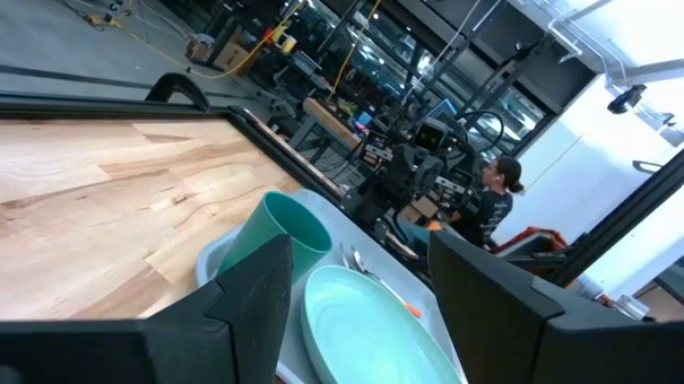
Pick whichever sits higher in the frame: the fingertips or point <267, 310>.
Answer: the fingertips
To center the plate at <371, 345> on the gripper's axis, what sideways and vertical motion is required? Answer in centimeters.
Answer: right by 4.5 centimeters / down by 28.0 centimeters
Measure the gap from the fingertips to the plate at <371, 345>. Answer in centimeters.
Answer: about 38.1 centimeters
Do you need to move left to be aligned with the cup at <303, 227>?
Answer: yes
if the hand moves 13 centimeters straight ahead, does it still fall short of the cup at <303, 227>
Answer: yes
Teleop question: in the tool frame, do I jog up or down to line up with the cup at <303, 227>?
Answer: down
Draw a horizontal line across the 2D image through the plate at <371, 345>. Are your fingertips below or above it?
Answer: above
